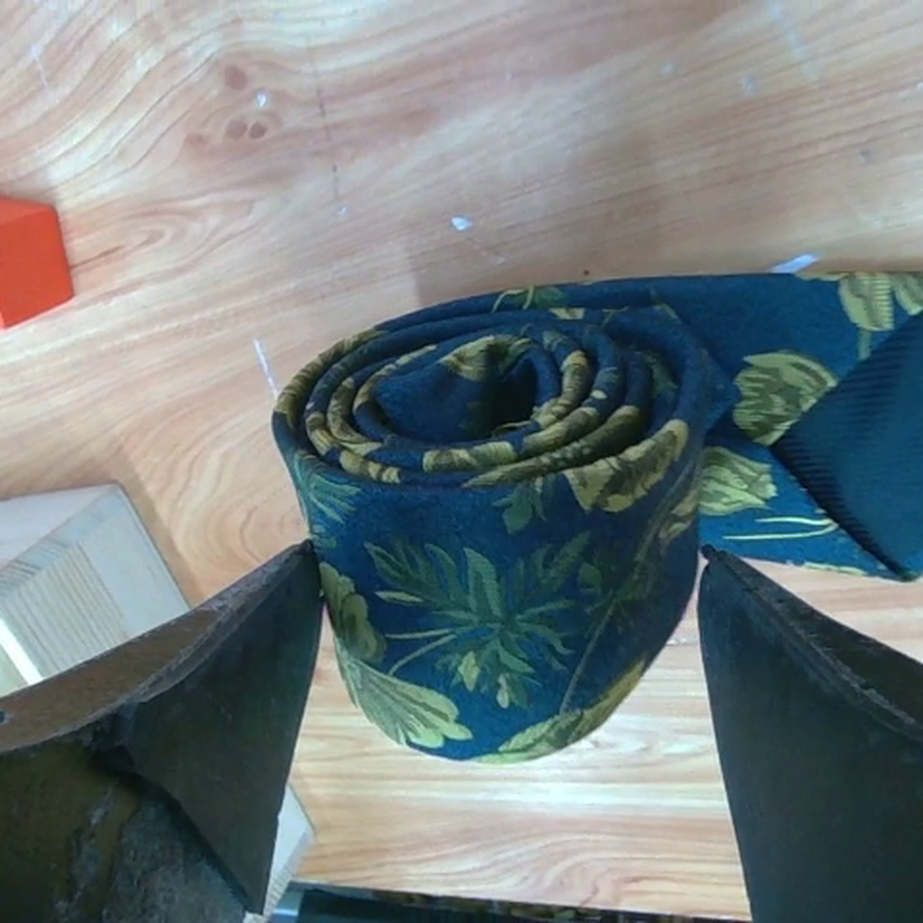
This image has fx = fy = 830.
Which side, right or left, should the arm veer to avoid clipping the fabric at (827, 422)?
Answer: left
If this photo were flipped horizontally, which side would the fabric at (827, 422) be on, right or left?
Answer: left
